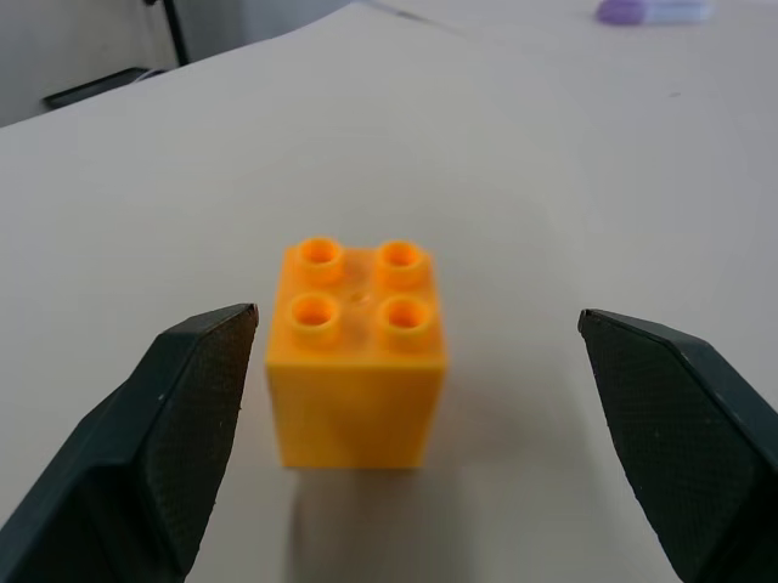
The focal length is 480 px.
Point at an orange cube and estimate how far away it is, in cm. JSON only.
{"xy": [356, 352], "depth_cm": 8.6}
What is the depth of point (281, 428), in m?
0.10
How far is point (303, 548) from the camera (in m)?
0.09
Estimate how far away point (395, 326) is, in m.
0.09
